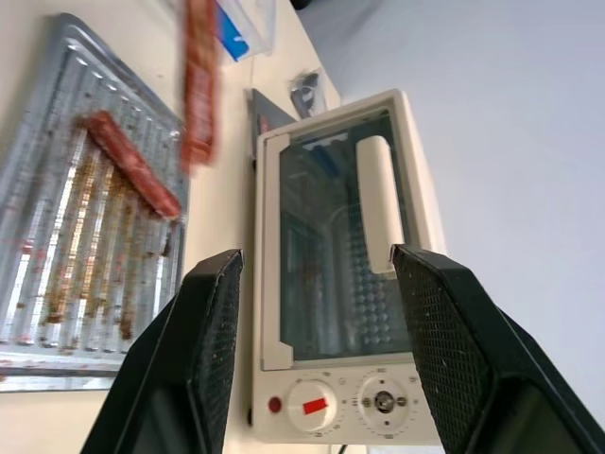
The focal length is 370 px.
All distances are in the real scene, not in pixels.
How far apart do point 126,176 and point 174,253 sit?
2.70 inches

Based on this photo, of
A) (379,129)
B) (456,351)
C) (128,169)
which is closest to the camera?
(456,351)

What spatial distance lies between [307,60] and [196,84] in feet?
2.038

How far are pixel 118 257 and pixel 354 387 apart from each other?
20.5cm

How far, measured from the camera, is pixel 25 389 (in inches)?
7.24

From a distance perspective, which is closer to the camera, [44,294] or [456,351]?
[456,351]

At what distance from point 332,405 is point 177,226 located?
0.189 m

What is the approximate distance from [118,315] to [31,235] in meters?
0.072

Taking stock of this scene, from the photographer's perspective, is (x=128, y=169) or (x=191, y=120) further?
(x=128, y=169)

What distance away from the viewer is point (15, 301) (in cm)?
18.8

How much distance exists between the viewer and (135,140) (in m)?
0.279

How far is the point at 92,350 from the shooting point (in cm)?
22.0

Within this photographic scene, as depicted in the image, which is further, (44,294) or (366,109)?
(366,109)

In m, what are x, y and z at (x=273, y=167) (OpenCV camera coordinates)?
(-0.025, -0.067, 0.410)

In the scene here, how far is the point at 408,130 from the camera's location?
0.366 m

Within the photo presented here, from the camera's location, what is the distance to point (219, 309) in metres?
0.073

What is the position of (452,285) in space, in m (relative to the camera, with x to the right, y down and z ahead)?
(0.030, 0.011, 0.071)

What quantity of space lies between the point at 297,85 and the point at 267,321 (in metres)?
0.466

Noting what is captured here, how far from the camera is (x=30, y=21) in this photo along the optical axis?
224mm

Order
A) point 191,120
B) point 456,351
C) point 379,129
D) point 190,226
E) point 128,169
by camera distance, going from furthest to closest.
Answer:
point 379,129
point 190,226
point 128,169
point 191,120
point 456,351

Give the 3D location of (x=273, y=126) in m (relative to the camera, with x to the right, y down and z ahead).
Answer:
(-0.032, -0.143, 0.520)

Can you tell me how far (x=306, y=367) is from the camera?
324mm

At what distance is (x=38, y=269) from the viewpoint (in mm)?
200
